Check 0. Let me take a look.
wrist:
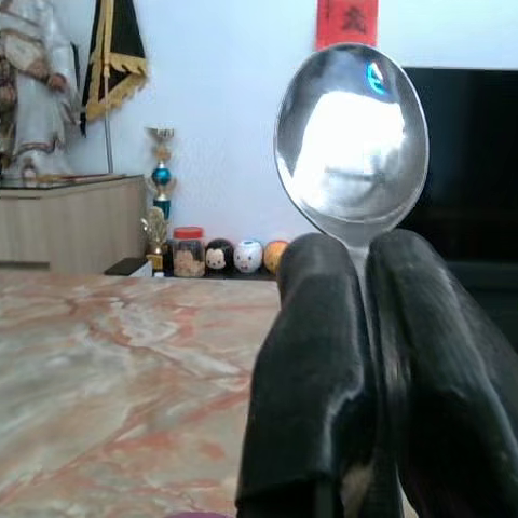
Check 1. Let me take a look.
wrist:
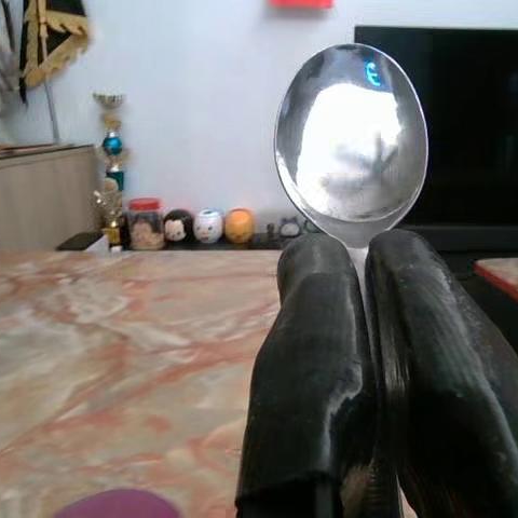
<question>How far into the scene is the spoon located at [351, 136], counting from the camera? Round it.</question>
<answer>~11cm</answer>
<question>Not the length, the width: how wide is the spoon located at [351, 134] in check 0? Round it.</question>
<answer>~4cm</answer>
